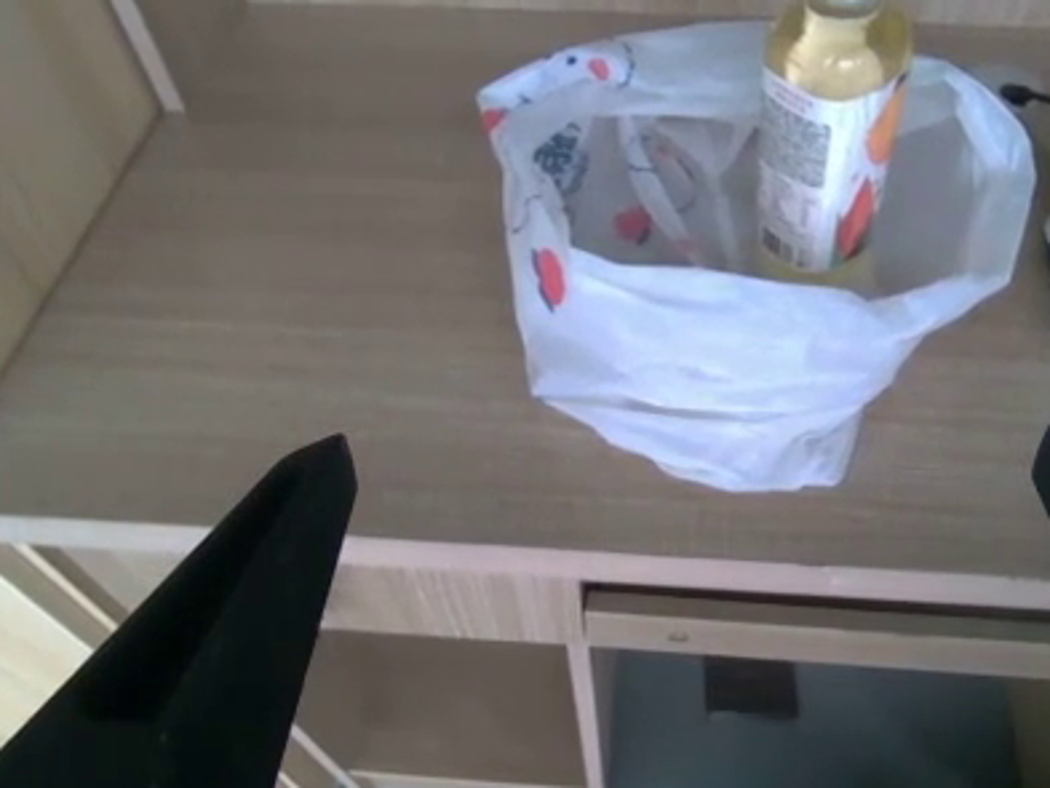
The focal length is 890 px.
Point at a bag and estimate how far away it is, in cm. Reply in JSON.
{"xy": [720, 364], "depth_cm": 38.0}
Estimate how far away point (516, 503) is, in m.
0.419
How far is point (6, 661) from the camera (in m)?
0.613
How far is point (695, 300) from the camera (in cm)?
36.3
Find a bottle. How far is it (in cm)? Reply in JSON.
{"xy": [837, 54], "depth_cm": 39.3}
